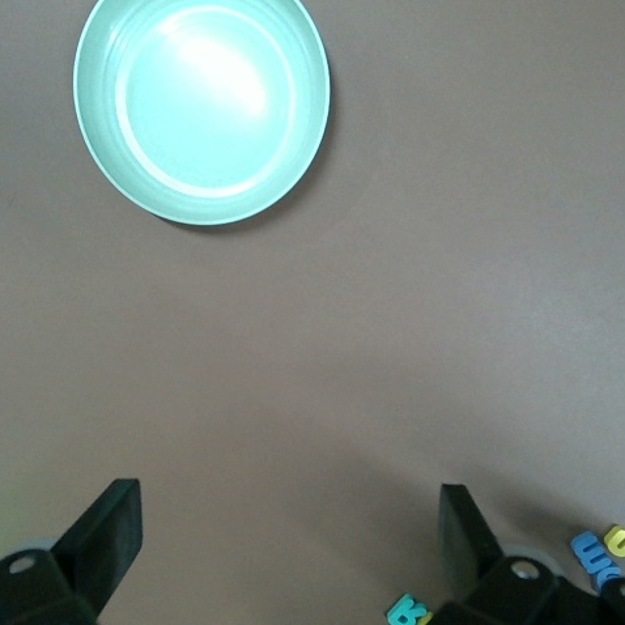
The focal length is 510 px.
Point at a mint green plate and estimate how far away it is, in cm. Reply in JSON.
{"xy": [204, 94], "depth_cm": 40.4}
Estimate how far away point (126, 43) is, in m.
0.40
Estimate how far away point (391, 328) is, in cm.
43.9
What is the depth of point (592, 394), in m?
0.44
